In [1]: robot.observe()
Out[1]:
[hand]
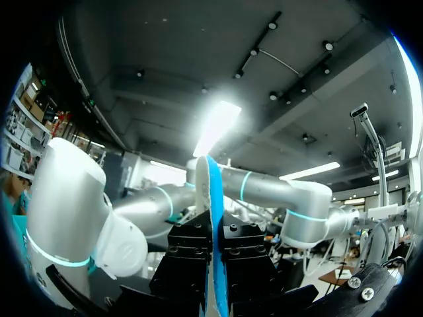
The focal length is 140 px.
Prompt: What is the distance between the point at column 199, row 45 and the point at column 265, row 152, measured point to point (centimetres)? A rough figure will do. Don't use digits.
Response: two hundred sixty centimetres

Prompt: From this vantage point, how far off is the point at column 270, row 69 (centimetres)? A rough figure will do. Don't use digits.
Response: one hundred thirty-three centimetres

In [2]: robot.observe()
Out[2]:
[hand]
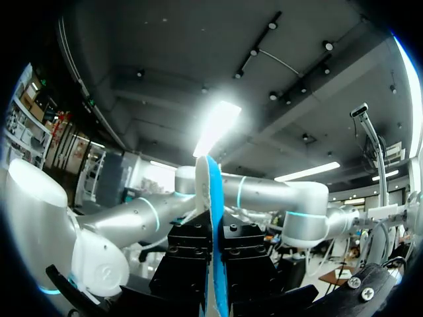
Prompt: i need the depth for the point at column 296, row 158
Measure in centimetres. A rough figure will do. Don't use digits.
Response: two hundred ninety-four centimetres

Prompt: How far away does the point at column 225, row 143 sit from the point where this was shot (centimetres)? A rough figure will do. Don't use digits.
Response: three hundred twenty-two centimetres

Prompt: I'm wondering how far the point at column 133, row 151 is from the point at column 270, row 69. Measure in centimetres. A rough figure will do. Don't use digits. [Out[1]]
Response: four hundred thirty centimetres

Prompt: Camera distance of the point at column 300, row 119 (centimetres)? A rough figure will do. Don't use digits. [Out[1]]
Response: one hundred ninety-six centimetres

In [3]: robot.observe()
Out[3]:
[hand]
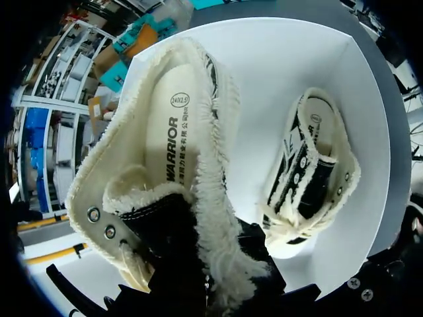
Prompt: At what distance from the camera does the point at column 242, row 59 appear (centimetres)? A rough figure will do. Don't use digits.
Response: sixteen centimetres

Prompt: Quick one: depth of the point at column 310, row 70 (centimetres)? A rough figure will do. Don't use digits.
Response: fifteen centimetres

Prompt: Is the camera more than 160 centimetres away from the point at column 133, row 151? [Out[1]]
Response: yep

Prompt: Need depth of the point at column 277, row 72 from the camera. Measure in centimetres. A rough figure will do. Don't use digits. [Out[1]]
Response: one hundred thirty-three centimetres

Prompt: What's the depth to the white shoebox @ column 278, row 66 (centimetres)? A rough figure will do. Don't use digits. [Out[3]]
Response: seventeen centimetres

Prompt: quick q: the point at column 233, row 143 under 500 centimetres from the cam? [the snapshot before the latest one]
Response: yep

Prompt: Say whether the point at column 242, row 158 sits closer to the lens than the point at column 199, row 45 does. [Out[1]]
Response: nope

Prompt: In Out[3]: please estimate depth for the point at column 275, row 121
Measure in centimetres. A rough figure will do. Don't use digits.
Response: twenty-one centimetres

